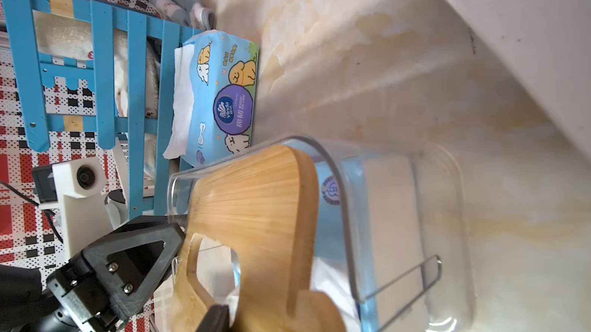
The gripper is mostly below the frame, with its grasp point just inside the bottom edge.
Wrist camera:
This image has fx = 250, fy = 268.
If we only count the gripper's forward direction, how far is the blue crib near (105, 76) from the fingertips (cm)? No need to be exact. 28 cm in the pointing direction.
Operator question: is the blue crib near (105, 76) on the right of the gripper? No
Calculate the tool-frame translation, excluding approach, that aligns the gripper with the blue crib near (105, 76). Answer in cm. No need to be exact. Shift 21 cm to the left and 6 cm up.
